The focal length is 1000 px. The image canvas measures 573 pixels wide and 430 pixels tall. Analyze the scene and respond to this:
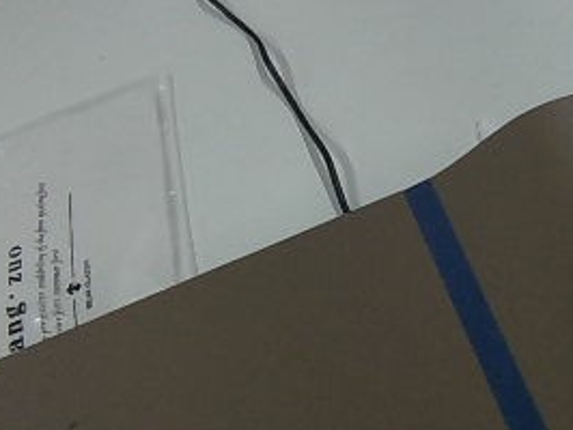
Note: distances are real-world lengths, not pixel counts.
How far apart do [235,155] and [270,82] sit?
53 mm

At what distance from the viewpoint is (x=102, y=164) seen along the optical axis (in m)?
0.569

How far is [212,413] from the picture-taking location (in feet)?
1.046

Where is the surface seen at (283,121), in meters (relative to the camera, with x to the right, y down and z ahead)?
(-0.001, -0.050, 0.544)

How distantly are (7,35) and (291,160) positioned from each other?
0.249 m

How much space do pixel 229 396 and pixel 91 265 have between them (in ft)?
0.718

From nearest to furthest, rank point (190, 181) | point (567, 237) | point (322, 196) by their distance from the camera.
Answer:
1. point (567, 237)
2. point (322, 196)
3. point (190, 181)

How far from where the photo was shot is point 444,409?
0.290 meters

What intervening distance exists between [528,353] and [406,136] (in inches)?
9.13

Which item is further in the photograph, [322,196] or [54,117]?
[54,117]

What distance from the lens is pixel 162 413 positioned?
1.068 ft

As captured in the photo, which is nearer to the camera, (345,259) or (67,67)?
(345,259)

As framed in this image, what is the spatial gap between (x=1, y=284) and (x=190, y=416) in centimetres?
24.5

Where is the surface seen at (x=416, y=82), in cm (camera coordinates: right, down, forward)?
(6.8, -6.9, 52.9)

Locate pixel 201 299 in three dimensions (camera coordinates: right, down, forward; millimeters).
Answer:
(-29, 29, 349)

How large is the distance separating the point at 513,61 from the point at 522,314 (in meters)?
0.246

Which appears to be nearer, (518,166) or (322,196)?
(518,166)

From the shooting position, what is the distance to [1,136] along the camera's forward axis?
61.4 cm

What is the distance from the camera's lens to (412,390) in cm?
29.8

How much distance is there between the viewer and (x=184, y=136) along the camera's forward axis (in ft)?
1.844

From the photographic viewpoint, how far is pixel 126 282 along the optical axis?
50.6cm

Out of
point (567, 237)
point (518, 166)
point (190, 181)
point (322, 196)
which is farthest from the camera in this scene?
point (190, 181)

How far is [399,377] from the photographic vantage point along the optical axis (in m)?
0.302
